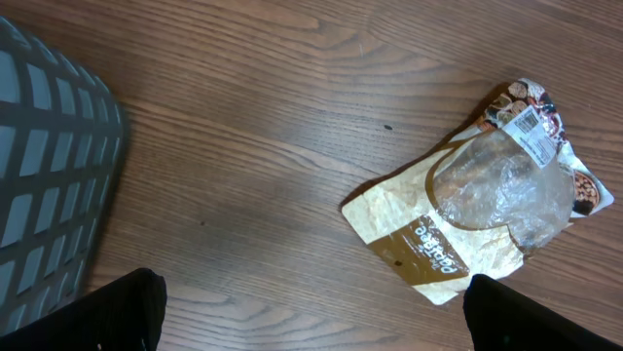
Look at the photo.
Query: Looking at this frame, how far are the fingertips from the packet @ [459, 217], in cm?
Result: 22.6 cm
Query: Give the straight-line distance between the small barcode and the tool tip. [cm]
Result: 28.8 cm
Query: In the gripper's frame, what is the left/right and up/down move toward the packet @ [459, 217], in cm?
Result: 13.1 cm right / 8.4 cm down
